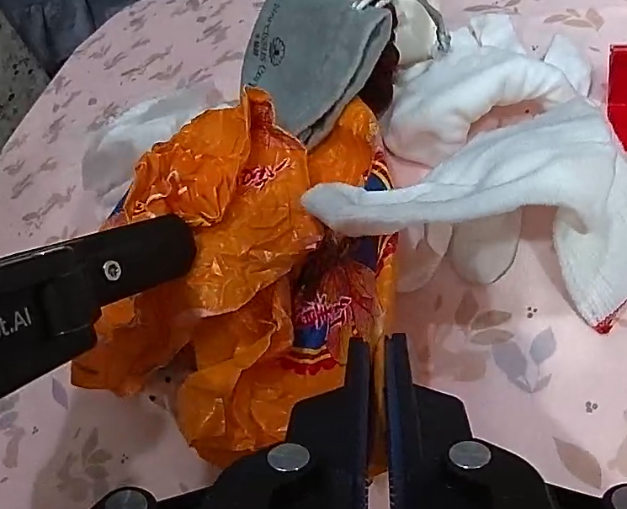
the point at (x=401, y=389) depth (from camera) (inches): 3.8
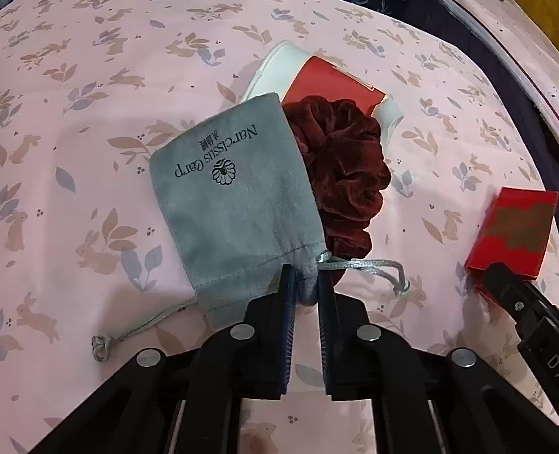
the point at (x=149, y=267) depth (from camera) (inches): 5.4
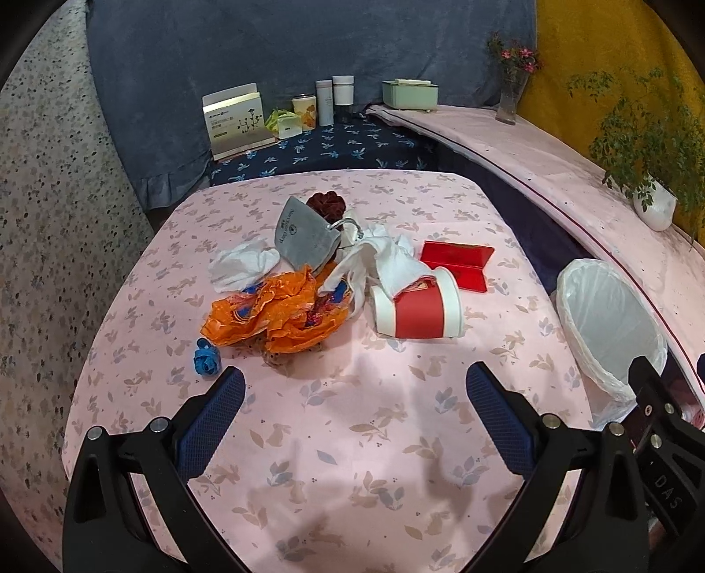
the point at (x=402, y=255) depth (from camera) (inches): 11.2
